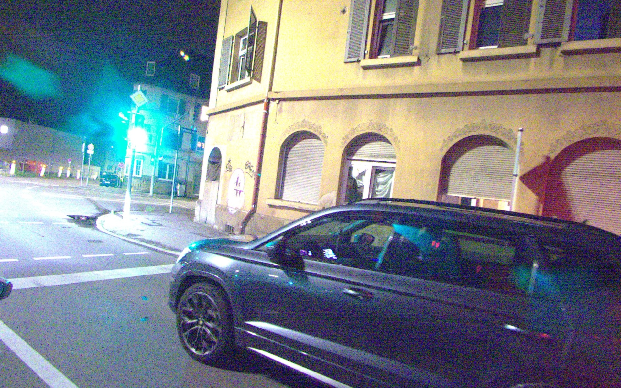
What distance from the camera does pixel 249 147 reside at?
30.6ft

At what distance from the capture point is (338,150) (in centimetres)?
766

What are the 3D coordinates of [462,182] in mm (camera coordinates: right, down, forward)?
(3123, -393, 6605)

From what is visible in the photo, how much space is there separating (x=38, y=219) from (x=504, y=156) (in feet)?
39.5

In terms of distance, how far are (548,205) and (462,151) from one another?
1805 millimetres

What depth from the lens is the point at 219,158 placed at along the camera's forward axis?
38.7 ft

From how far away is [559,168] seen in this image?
5879mm

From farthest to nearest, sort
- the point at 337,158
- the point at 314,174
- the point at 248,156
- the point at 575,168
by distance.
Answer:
1. the point at 248,156
2. the point at 314,174
3. the point at 337,158
4. the point at 575,168

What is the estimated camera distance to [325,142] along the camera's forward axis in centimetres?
785

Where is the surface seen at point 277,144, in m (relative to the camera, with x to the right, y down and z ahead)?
(-0.93, -1.51, 8.51)

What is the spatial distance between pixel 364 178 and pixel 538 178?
3.42 m

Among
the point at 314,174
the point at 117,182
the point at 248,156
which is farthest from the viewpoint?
the point at 117,182

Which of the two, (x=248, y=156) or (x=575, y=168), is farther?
(x=248, y=156)

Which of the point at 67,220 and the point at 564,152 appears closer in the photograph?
the point at 564,152

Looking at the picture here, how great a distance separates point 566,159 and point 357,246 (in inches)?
187

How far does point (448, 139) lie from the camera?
21.6 feet

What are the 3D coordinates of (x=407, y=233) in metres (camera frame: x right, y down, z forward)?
(0.66, 0.21, 2.22)

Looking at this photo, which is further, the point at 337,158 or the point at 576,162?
the point at 337,158

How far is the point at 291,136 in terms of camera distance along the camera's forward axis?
27.6 feet

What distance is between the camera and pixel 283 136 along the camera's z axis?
27.6ft

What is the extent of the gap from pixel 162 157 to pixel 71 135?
5679cm

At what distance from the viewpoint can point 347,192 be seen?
814 cm

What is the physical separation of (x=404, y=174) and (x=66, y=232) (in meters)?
8.19
